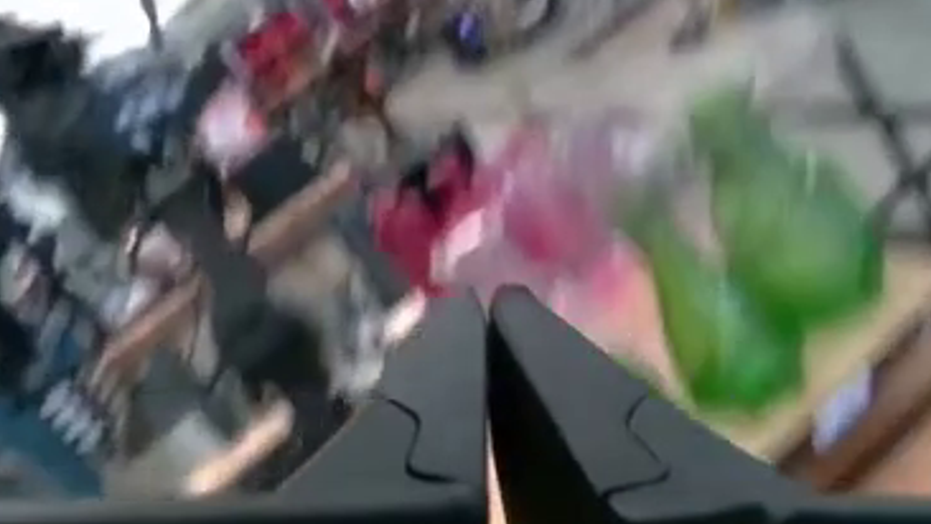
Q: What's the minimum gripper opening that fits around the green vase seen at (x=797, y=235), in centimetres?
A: Looks like 6.9 centimetres.
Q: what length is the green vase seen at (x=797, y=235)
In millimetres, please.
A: About 128 millimetres, I think.
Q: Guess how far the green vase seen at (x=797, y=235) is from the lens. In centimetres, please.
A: The depth is 41.0 centimetres.
